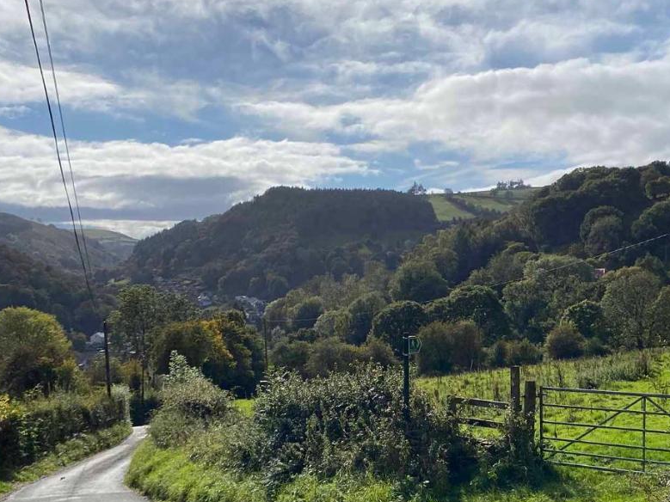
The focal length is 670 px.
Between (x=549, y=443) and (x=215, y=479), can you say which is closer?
(x=549, y=443)

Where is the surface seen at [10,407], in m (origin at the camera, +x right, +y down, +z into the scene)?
(-10.99, 5.32, 24.47)

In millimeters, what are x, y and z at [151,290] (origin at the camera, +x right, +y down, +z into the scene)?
(-17827, 3800, 68549)

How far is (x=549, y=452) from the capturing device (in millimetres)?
12684

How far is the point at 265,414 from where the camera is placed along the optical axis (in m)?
16.3

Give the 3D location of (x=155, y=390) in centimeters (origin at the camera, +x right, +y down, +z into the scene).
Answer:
(-1379, 1082, 5433)

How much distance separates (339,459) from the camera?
1354 centimetres

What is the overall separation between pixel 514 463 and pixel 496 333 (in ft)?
146

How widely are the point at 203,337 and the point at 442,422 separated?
4284 cm

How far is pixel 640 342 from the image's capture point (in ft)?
129

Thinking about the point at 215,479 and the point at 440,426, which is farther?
the point at 215,479

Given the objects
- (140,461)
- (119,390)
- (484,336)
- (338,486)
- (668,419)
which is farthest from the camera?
(484,336)

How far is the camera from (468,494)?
1171cm

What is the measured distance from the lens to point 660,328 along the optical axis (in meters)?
37.7

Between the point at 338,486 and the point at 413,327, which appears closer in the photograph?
the point at 338,486

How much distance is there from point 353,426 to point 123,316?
55359 millimetres

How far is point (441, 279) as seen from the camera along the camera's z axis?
78754mm

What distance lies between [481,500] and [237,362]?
49.4 meters

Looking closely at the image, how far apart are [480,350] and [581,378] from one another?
77.3 feet

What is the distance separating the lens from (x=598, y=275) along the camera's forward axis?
65.9 meters

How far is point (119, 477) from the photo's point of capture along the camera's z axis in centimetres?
2307

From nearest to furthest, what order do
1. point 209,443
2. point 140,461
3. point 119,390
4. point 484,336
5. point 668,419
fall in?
point 668,419
point 209,443
point 140,461
point 119,390
point 484,336

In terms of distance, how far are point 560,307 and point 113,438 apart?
121 ft
